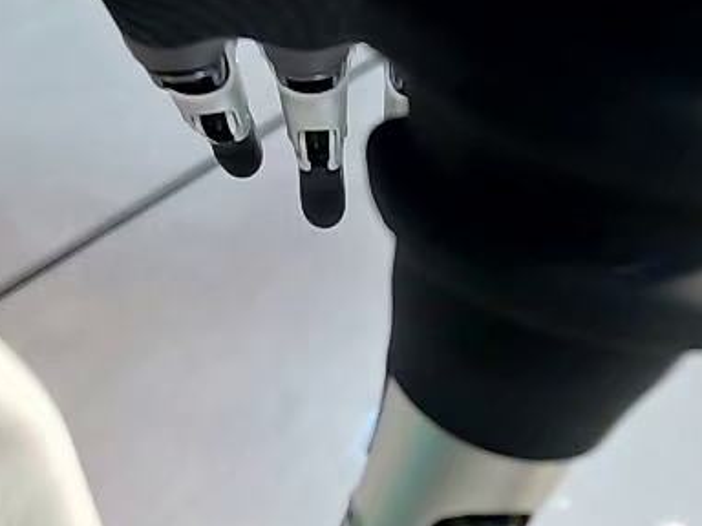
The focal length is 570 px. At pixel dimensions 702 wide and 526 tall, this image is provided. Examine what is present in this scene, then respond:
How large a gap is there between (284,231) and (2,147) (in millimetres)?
192

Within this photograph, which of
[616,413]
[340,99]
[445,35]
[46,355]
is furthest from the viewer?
[46,355]

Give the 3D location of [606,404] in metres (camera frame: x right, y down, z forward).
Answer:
(0.036, 0.020, 0.077)

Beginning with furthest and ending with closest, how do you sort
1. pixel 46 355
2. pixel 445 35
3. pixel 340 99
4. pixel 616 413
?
pixel 46 355 > pixel 340 99 > pixel 616 413 > pixel 445 35

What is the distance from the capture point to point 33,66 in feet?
1.380

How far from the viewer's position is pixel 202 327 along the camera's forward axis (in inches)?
15.03

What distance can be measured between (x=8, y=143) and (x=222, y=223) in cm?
14.8

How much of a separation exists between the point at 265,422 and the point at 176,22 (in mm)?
326

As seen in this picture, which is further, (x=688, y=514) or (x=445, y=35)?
(x=688, y=514)

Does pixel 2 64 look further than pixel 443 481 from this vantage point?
Yes

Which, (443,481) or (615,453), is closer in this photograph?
(443,481)

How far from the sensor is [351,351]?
0.389 m

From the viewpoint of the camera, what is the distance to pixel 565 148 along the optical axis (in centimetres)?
5.6

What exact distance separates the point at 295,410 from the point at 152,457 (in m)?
0.092

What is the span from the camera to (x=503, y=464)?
0.278ft

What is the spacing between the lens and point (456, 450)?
84 mm

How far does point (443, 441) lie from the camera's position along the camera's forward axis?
0.084 metres

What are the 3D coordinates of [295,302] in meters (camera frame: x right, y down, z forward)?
(-0.038, 0.028, 0.394)

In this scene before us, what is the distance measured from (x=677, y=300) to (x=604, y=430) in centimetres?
2.9

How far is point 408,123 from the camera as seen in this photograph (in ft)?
0.217

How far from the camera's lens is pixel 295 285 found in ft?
1.305

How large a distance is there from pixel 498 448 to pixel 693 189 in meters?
0.046

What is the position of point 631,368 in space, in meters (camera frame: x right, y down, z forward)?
(0.036, 0.014, 0.071)
